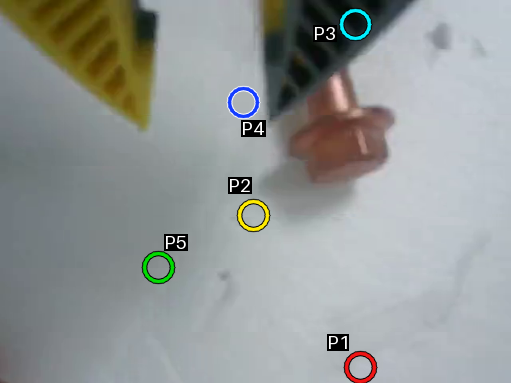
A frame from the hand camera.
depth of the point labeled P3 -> Looking through the camera, the point labeled P3 is about 77 mm away.
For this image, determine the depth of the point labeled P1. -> Looking through the camera, the point labeled P1 is about 163 mm away.
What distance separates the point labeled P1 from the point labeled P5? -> Going straight from the point labeled P1 to the point labeled P5 covers 101 mm.
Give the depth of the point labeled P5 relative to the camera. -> The scene depth at the point labeled P5 is 164 mm.
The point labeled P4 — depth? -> The distance between the camera and the point labeled P4 comes out to 155 mm.
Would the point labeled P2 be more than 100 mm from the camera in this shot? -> yes
